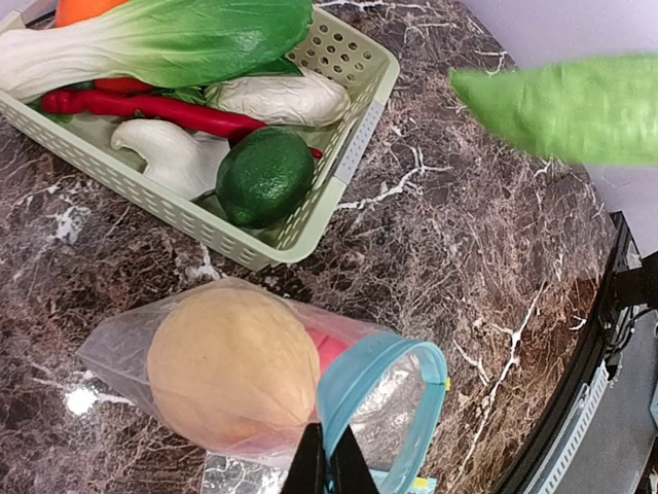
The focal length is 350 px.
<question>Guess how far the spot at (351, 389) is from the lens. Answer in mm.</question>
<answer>approx. 80 mm</answer>
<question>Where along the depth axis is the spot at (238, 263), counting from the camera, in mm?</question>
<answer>approx. 263 mm</answer>
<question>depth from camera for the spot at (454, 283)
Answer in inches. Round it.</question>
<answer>approx. 13 in</answer>
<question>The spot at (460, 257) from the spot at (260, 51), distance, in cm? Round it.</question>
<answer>approx. 27 cm</answer>
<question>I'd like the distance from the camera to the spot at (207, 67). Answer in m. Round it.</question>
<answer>approx. 0.20 m</answer>
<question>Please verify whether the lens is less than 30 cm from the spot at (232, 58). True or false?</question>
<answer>true</answer>
